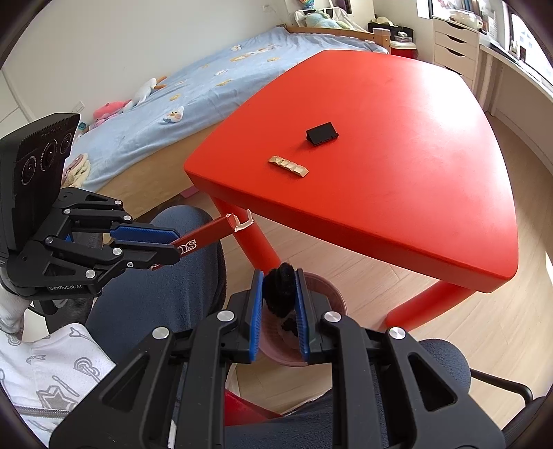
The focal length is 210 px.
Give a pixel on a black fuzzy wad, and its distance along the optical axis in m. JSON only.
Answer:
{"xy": [279, 294], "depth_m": 0.110}

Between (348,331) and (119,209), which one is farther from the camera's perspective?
(119,209)

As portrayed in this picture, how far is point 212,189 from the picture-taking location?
1.014ft

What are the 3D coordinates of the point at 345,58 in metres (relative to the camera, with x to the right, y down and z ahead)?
(0.221, -0.531, 0.501)

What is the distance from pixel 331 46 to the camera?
0.785 meters

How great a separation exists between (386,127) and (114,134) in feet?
4.324

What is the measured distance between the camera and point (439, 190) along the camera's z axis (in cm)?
19.4

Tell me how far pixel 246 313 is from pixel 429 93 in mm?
536

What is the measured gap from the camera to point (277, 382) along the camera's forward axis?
508mm

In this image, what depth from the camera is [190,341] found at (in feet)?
0.231

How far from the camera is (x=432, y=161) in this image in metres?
0.218

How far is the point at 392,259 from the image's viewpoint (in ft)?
0.659

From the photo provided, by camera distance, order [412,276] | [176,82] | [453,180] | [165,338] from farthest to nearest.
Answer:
[176,82]
[412,276]
[453,180]
[165,338]

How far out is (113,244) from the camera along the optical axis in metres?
0.121

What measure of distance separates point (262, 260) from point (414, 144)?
49.4 centimetres

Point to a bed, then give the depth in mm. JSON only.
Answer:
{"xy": [207, 79], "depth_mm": 881}

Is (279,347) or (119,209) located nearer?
(119,209)

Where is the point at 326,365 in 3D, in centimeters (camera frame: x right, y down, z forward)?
(14.5, 41.1, 50.5)

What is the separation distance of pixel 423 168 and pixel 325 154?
133 millimetres
